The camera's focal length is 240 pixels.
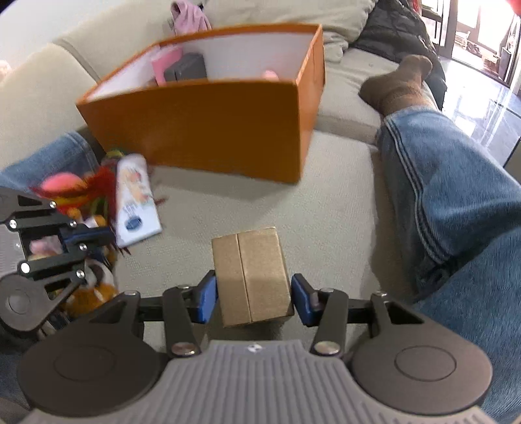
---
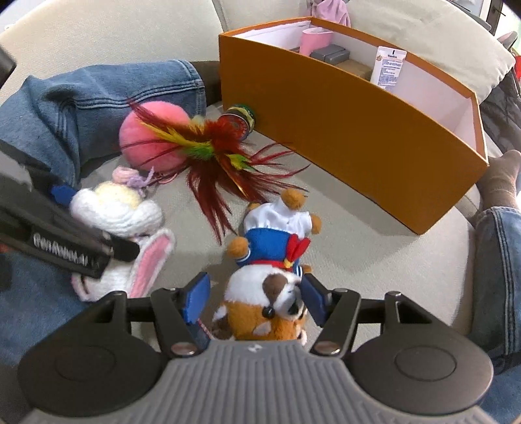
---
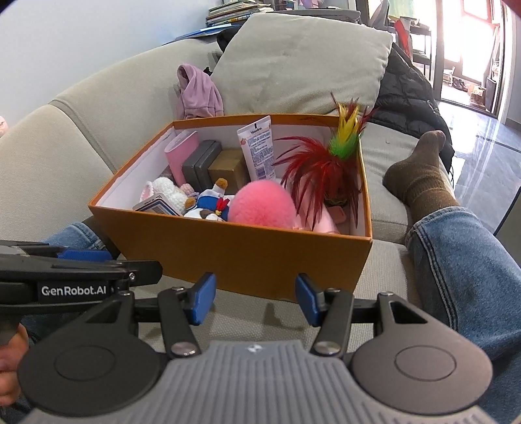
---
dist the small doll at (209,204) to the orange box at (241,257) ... 115 millimeters
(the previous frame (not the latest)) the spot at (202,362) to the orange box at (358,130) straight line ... 224 millimeters
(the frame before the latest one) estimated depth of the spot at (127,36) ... 263 millimeters
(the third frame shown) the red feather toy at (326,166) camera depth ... 294 millimeters
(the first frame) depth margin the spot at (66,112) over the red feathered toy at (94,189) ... 87 millimeters
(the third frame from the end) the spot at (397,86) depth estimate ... 300 millimeters
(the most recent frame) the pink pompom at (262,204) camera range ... 294 millimeters
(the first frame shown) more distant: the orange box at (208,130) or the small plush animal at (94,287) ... the orange box
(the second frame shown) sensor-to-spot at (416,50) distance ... 341 millimeters
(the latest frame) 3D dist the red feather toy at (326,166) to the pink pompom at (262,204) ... 94 millimeters
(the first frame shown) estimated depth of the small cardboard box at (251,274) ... 124 millimeters
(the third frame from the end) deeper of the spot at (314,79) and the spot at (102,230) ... the spot at (314,79)
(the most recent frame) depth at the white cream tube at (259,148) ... 346 millimeters
